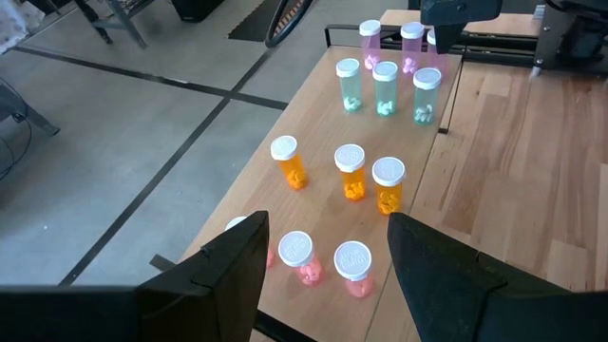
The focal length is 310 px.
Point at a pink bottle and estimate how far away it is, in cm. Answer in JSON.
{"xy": [296, 252], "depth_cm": 23.2}
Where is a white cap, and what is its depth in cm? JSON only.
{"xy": [353, 255], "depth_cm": 22.1}
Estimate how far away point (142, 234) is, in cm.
166.2
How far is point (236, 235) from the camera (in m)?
0.084
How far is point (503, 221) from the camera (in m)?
0.416
